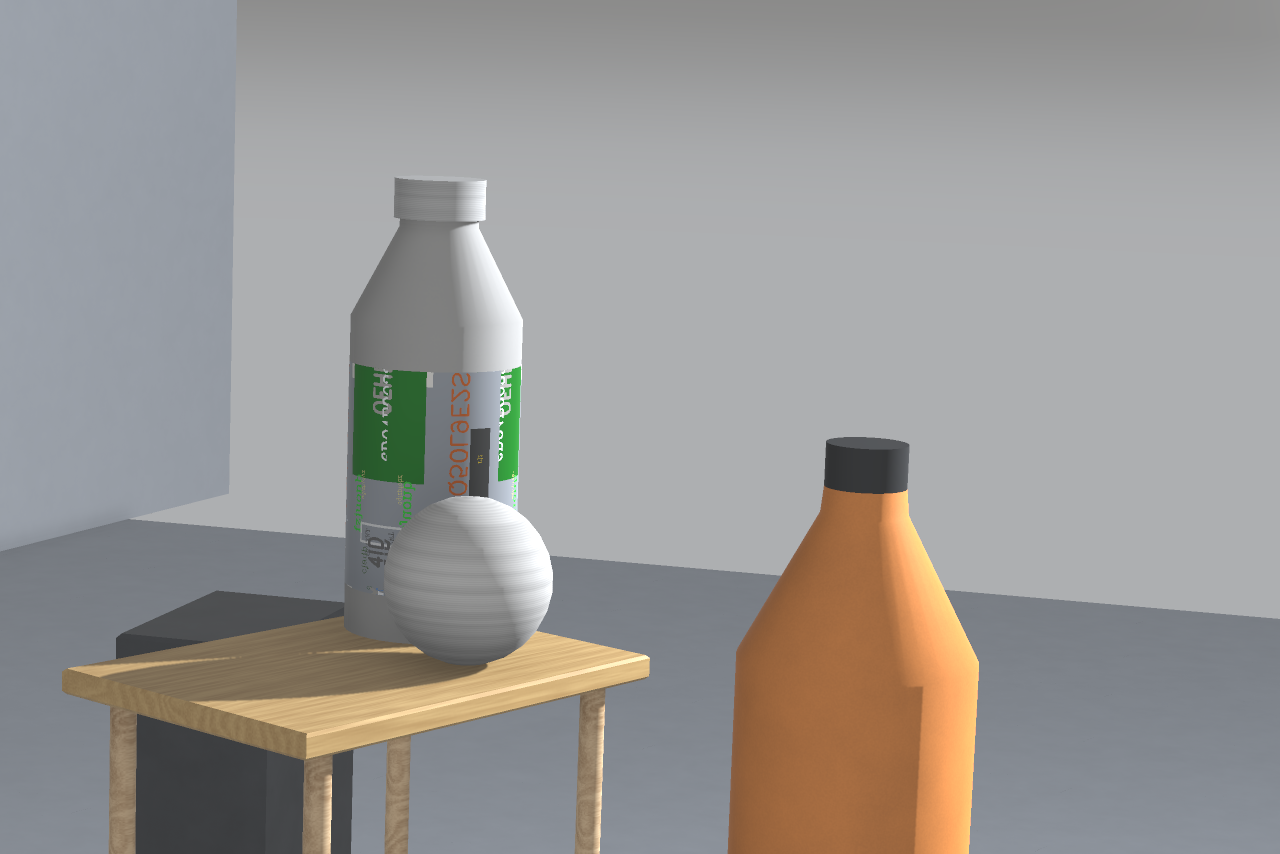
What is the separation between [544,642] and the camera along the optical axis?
2.975 feet

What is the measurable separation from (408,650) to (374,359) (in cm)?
9.4

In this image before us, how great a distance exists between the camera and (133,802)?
0.855 metres

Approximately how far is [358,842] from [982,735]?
117.0 cm

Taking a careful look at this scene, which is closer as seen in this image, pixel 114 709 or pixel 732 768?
pixel 114 709

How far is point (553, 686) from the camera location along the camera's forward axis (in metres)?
0.859

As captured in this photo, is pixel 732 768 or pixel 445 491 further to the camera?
pixel 732 768

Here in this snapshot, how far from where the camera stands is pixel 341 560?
5.685 m

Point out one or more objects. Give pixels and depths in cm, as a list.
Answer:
- ball [468,580]: 84.2 cm

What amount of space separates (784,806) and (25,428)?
4898 mm

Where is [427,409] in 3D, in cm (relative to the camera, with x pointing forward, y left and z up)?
(88.6, 6.8, 0.6)

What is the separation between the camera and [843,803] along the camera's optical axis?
3.163 feet

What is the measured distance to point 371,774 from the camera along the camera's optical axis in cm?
406.8

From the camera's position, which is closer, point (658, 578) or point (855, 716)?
point (855, 716)

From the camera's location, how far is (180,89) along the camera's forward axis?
6102 mm

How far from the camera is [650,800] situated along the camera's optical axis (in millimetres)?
3984

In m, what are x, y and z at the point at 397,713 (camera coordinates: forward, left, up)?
(0.807, 0.071, -0.084)

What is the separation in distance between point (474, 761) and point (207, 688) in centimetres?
336.3
